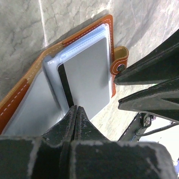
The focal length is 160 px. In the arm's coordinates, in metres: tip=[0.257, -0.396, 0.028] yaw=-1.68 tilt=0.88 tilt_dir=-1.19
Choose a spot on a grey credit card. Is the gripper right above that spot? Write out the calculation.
Grey credit card: at (87, 80)
Going straight down, the gripper lands at: (67, 103)
Error right in the image ~ 0.015 m
Error up in the image ~ 0.024 m
Image right, in the arm's axes = (cos(yaw), sin(yaw)) = (cos(-1.68), sin(-1.68)) = (-0.109, -0.994)
Image up, in the arm's axes = (-sin(yaw), cos(yaw)) = (0.994, -0.109)
Move = error right * image right + error up * image up = 0.015 * (-0.109, -0.994) + 0.024 * (0.994, -0.109) = (0.022, -0.018) m
New position = tip + move = (0.257, -0.396) + (0.022, -0.018) = (0.279, -0.414) m
Distance to move = sqrt(0.022**2 + (-0.018)**2) = 0.028 m
Lined up (within 0.02 m)? 0.028 >= 0.02, so no
